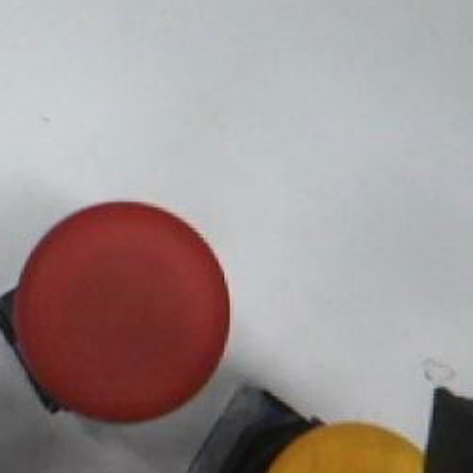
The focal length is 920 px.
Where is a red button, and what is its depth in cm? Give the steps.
Position in the image: (123, 296)
Endpoints: (121, 202), (121, 421)
Apparent size = 421 - 202 = 219 px
Real size ≈ 3.8 cm
Distance = focal length · real size / apparent size = 920 · 3.8 / 219 = 16.0 cm
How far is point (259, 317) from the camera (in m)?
0.24
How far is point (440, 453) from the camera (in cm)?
11.4
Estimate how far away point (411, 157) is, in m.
0.26
